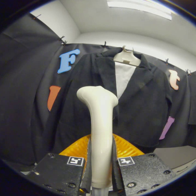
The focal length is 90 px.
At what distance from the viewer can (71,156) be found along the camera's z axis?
7.3 cm

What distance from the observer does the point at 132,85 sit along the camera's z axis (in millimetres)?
272

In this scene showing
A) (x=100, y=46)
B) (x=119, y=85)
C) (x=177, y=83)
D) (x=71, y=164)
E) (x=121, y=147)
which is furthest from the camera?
(x=100, y=46)

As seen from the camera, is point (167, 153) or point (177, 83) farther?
point (177, 83)

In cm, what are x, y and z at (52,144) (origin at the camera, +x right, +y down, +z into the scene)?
(-16.7, 18.5, 24.7)

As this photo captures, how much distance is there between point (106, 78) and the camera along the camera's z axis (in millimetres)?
297

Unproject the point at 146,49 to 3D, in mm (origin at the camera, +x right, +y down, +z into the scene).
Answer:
(745, -901, 1048)

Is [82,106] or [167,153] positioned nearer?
[82,106]

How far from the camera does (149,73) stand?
0.299 meters

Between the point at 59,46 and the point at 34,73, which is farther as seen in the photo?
the point at 59,46

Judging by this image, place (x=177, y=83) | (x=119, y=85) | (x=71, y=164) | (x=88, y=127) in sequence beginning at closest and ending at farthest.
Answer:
(x=71, y=164)
(x=88, y=127)
(x=119, y=85)
(x=177, y=83)

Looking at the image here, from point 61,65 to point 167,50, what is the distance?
1745 mm

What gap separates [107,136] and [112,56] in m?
0.376

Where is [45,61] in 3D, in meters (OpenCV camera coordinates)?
(-0.613, -0.488, 0.824)

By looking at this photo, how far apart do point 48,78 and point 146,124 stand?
1006 mm

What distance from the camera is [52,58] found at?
904 millimetres

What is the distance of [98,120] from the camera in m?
0.119

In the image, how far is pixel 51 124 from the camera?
263 mm

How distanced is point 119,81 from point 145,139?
244 millimetres

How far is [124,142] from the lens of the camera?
0.104 meters

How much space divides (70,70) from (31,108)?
62.1 cm

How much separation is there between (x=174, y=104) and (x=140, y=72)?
2.572ft

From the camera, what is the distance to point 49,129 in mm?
257
